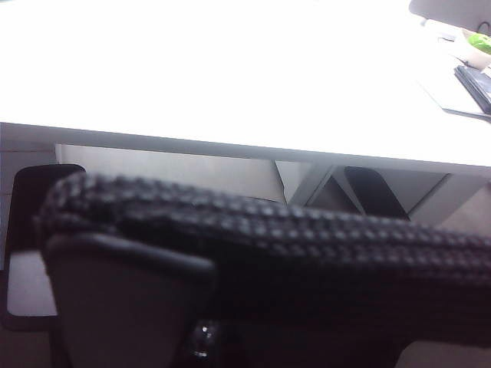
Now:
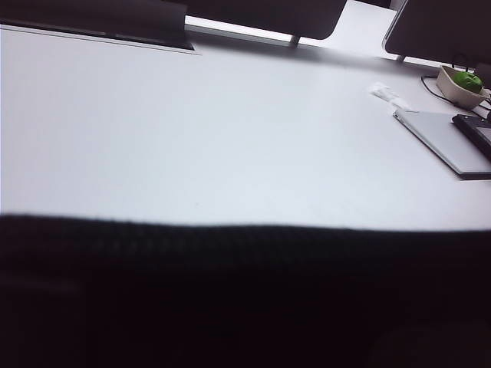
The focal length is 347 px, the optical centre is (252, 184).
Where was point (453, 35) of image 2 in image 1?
[475, 0]
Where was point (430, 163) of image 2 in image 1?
[419, 98]
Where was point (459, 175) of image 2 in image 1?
[444, 111]
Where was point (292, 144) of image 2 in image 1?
[294, 62]
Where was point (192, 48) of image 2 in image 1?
out of view
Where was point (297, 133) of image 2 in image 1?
[301, 56]
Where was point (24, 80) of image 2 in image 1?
out of view
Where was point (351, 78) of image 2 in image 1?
[368, 28]
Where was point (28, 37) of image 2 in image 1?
out of view
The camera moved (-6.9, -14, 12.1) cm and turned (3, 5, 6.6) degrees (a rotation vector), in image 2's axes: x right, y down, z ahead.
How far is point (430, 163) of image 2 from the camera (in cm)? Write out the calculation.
Match in image 1: (419, 98)
Lens distortion: small
With the camera's turn undone = (419, 98) rotated by (-3, -5, -6.6) degrees = (372, 104)
Parallax in y = 104 - 163 = -59 px
Pixels from centre = 104 - 184 = -80 px
Depth = (focal length * move down - pixels from centre * move ahead) / parallax = (347 * (-14) - (-80) * 12.1) / (-59) = (-4858 - (-968)) / (-59) = -3890 / (-59) = 65.9 cm
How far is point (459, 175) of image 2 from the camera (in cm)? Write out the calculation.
Match in image 1: (444, 111)
Lens distortion: small
With the camera's turn undone = (444, 111) rotated by (-3, -5, -6.6) degrees = (396, 114)
Parallax in x = 396 - 459 = -63 px
Pixels from centre = 396 - 252 = 144 px
Depth = (focal length * move right - pixels from centre * move ahead) / parallax = (347 * (-6.9) - 144 * 12.1) / (-63) = (-2394.3 - 1742.4) / (-63) = -4136.7 / (-63) = 65.7 cm
